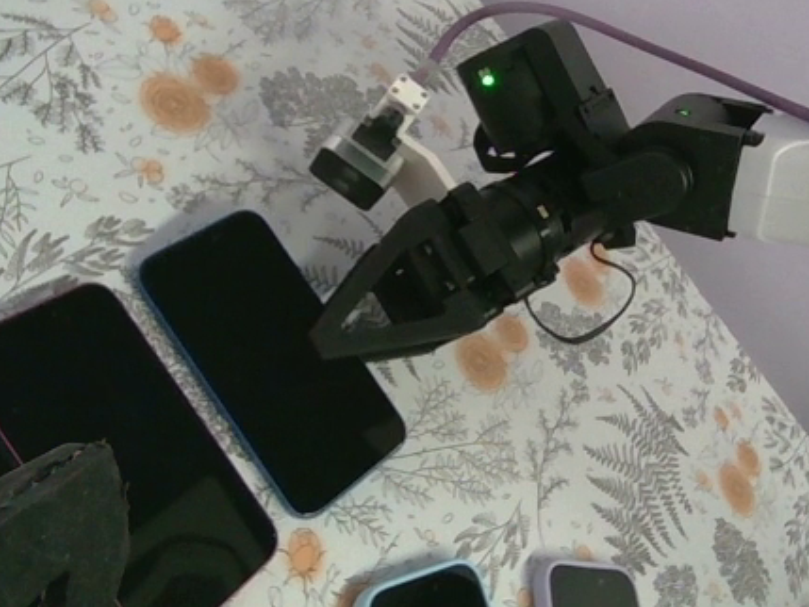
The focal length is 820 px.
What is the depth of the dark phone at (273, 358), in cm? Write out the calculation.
True size ≈ 14.5 cm
Opposite edges: (191, 238), (356, 479)
Apparent size = √((356 - 191)² + (479 - 238)²) = 292 px
Distance from the camera = focal length · true size / apparent size = 820 · 14.5 / 292 = 40.7 cm
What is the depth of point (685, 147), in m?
0.41
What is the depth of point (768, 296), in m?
0.78
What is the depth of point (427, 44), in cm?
66.9
